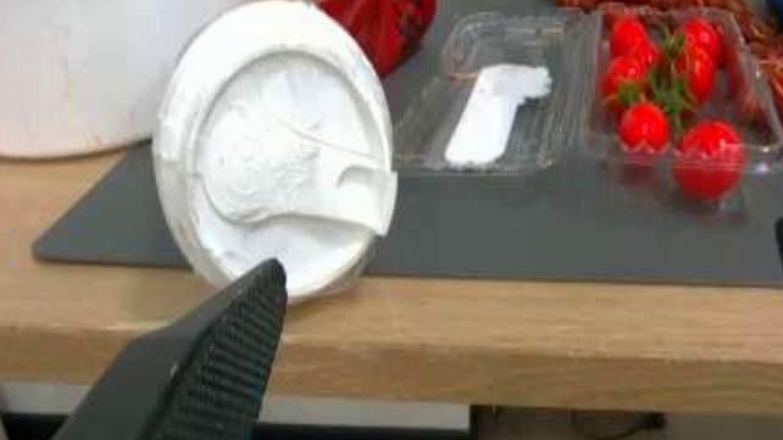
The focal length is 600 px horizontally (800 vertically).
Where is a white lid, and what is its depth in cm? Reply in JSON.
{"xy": [272, 143], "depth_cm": 21.2}
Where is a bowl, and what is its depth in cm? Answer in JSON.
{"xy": [49, 6], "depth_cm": 29.8}
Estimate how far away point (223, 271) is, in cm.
21.0
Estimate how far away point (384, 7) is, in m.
0.413
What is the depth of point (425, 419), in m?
1.170
